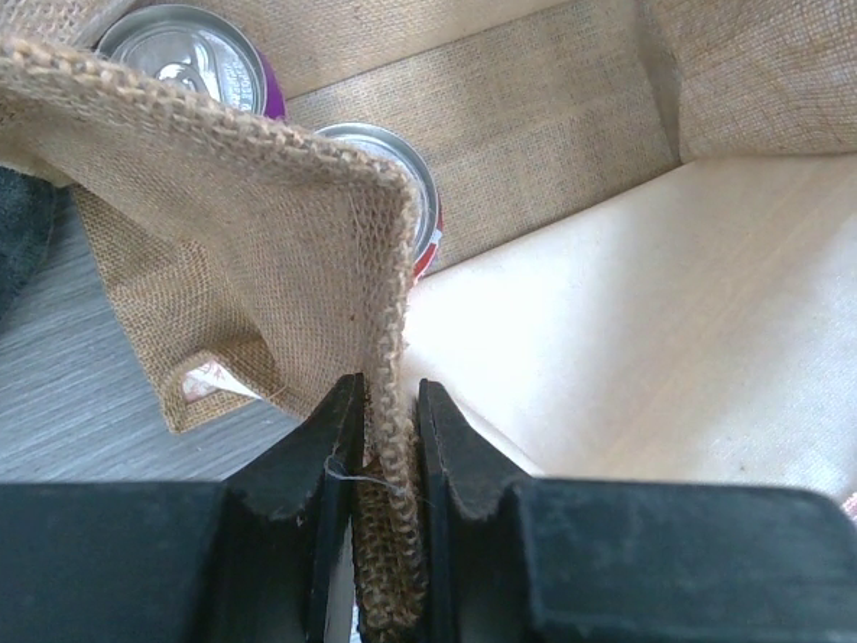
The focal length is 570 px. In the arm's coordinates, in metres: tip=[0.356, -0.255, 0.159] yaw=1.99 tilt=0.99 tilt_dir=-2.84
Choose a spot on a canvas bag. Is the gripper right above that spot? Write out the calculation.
Canvas bag: at (299, 269)
Going straight down, the gripper lands at: (340, 385)
Offset right in the picture ~ -0.023 m
Offset up in the picture ~ 0.032 m
Picture right, in the arm's axes = (cos(yaw), sin(yaw)) = (cos(1.99), sin(1.99)) = (-0.407, 0.913)
Picture up, in the arm's axes = (-sin(yaw), cos(yaw)) = (-0.913, -0.407)
Move = offset right * picture right + offset up * picture up = -0.023 * (-0.407, 0.913) + 0.032 * (-0.913, -0.407) = (-0.020, -0.034) m
New position = tip + move = (0.356, -0.255) + (-0.020, -0.034) = (0.336, -0.289) m
Length of the move = sqrt((-0.020)**2 + (-0.034)**2) = 0.039 m
Lined up (within 0.02 m)? 0.039 >= 0.02, so no
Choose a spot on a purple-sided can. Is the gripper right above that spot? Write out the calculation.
Purple-sided can: at (178, 42)
Going straight down, the gripper lands at: (340, 385)
Offset right in the picture ~ -0.063 m
Offset up in the picture ~ 0.108 m
Picture right, in the arm's axes = (cos(yaw), sin(yaw)) = (cos(1.99), sin(1.99)) = (-0.407, 0.913)
Picture up, in the arm's axes = (-sin(yaw), cos(yaw)) = (-0.913, -0.407)
Move = offset right * picture right + offset up * picture up = -0.063 * (-0.407, 0.913) + 0.108 * (-0.913, -0.407) = (-0.073, -0.101) m
New position = tip + move = (0.356, -0.255) + (-0.073, -0.101) = (0.283, -0.356) m
Length of the move = sqrt((-0.073)**2 + (-0.101)**2) = 0.125 m
Lined up (within 0.02 m)? 0.125 >= 0.02, so no
